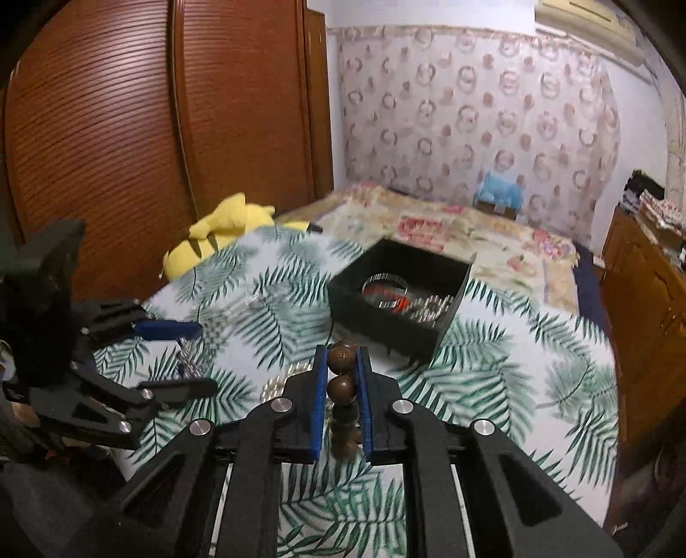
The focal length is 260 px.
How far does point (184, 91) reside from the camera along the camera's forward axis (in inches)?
24.99

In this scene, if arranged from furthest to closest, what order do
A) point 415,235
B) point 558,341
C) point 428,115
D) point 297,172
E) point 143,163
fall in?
point 428,115, point 297,172, point 415,235, point 143,163, point 558,341

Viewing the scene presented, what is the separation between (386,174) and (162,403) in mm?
2329

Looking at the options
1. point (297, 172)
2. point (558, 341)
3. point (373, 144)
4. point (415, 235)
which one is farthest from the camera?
point (373, 144)

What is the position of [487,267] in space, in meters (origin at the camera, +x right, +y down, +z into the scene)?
(0.545, -0.082, 0.883)

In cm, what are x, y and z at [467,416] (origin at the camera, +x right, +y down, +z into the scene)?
(11.7, 11.8, 20.5)

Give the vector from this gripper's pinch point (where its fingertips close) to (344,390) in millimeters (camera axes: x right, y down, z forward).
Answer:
(0, 6, -22)

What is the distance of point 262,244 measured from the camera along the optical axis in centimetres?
48.6

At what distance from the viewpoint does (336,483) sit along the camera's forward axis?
0.171 meters

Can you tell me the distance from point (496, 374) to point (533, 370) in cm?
5.1

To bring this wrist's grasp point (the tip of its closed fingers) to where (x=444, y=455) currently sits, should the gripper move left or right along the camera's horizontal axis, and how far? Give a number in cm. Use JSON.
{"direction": "right", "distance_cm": 2.7}

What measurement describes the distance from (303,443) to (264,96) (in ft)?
4.331

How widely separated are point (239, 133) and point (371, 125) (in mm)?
1414

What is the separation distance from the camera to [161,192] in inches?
30.70

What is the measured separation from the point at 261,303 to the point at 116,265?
806mm

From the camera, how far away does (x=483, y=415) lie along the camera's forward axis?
203 millimetres

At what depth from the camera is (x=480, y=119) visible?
4.731 ft

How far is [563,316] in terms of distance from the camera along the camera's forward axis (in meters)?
0.281

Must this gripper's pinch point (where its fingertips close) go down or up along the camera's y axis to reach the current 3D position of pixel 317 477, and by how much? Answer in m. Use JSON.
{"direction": "down", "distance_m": 0.117}

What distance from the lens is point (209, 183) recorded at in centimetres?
90.8

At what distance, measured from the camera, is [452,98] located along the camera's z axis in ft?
4.775

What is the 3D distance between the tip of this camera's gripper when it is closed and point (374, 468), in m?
0.124

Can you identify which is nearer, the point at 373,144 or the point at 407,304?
the point at 407,304

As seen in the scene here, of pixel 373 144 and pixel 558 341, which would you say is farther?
pixel 373 144

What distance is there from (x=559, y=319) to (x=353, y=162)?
2321mm

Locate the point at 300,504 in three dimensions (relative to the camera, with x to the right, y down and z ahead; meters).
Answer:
(-0.033, 0.171, 0.156)

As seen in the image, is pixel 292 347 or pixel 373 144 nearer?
pixel 292 347
